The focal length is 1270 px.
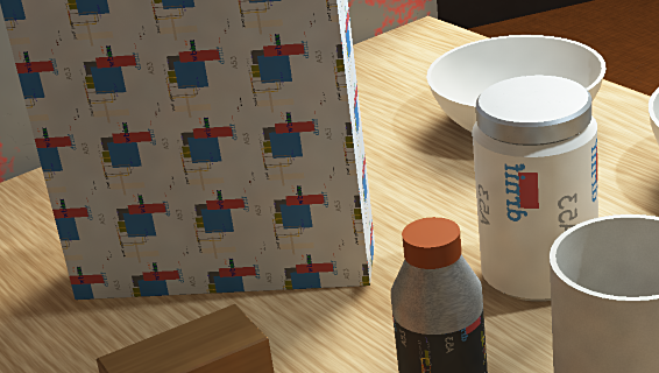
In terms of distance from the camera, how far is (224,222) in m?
0.812

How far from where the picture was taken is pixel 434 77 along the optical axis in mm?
1004

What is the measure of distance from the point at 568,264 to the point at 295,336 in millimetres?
194

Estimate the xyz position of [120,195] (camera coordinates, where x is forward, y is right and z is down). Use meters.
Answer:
(0.809, -0.132, 0.006)

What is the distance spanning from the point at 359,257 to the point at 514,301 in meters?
0.102

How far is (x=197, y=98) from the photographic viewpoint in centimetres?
77.1

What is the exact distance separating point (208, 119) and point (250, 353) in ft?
0.477

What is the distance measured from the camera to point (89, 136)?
31.11 inches

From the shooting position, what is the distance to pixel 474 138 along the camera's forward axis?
0.763 meters

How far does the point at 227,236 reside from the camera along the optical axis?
32.16 inches

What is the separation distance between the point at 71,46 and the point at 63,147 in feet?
0.228

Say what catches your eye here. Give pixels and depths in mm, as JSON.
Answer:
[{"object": "block", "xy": [185, 367], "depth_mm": 723}, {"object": "mug", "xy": [632, 344], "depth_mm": 618}, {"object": "bottle", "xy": [439, 332], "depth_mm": 653}, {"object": "jar", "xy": [531, 177], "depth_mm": 741}]

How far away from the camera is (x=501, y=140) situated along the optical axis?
2.432ft

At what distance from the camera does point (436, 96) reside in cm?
97.0

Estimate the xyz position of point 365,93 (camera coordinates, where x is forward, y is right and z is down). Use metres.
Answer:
(1.088, 0.030, -0.079)
